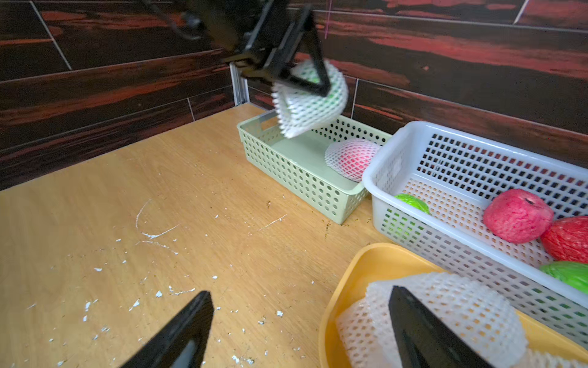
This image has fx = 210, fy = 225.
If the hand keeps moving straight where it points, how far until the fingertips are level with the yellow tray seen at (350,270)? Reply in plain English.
Approximately 4.1 inches.
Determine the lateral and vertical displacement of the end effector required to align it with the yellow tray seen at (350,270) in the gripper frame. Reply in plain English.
Go 2.3 inches right and 3.9 inches down.
